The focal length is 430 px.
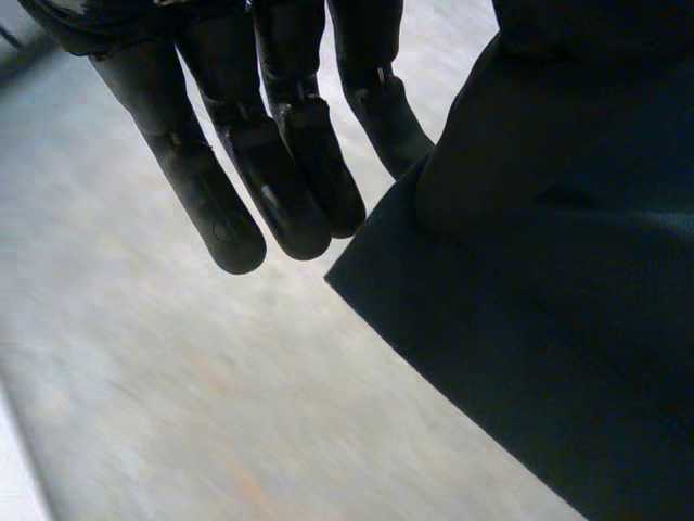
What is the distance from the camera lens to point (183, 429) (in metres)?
0.564

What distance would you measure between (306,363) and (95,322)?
357mm

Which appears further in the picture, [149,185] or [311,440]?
[149,185]

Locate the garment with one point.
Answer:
[564,272]

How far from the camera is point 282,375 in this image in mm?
565

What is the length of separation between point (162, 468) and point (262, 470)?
141mm

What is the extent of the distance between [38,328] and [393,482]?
0.604 m

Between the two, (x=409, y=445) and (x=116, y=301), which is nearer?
(x=409, y=445)

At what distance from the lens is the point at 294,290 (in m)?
0.615

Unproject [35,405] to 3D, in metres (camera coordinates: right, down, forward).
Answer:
(-0.465, 0.210, 0.627)

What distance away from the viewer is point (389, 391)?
52.5 centimetres

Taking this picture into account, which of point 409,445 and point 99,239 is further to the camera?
point 99,239

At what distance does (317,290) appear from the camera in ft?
1.991

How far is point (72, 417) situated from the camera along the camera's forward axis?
60.7 cm

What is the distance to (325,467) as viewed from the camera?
19.81 inches

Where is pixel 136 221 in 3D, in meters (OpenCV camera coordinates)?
(-0.364, -0.073, 0.729)

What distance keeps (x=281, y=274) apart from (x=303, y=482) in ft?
0.917

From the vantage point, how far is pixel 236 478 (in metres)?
0.522
